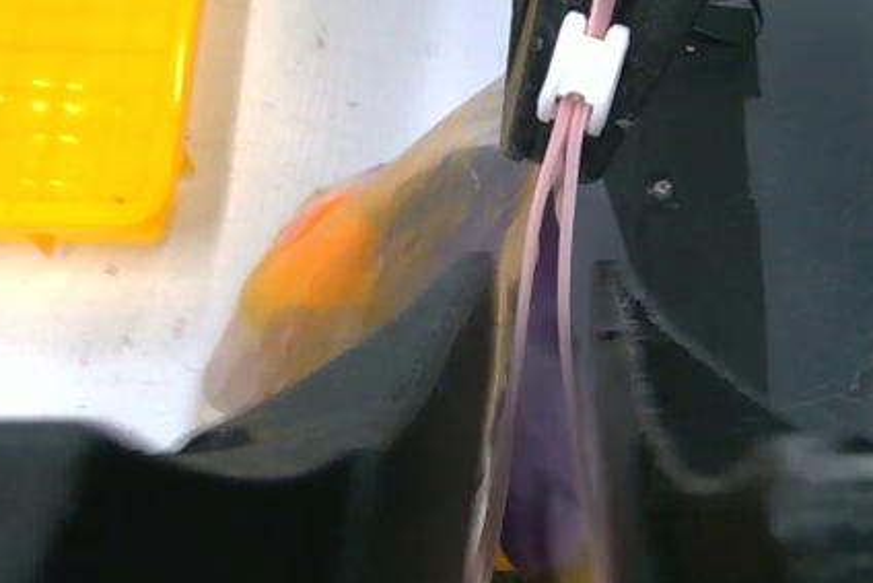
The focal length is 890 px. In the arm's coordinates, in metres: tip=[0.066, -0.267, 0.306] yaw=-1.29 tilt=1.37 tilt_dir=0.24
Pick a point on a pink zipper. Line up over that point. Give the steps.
Pink zipper: at (569, 143)
Spot straight below the gripper: (445, 500)
Error right in the image ≈ -0.001 m
Error up in the image ≈ 0.009 m
Image right, in the arm's axes = (cos(yaw), sin(yaw)) = (cos(-1.29), sin(-1.29)) = (0.277, -0.961)
Image up, in the arm's axes = (-sin(yaw), cos(yaw)) = (0.961, 0.277)
Move = error right × image right + error up × image up = -0.001 × (0.277, -0.961) + 0.009 × (0.961, 0.277) = (0.008, 0.003) m
New position = tip + move = (0.066, -0.267) + (0.008, 0.003) = (0.074, -0.264) m
Distance to move = √(0.008² + 0.003²) = 0.009 m
Already lined up (within 0.02 m)? 0.009 < 0.02, so yes
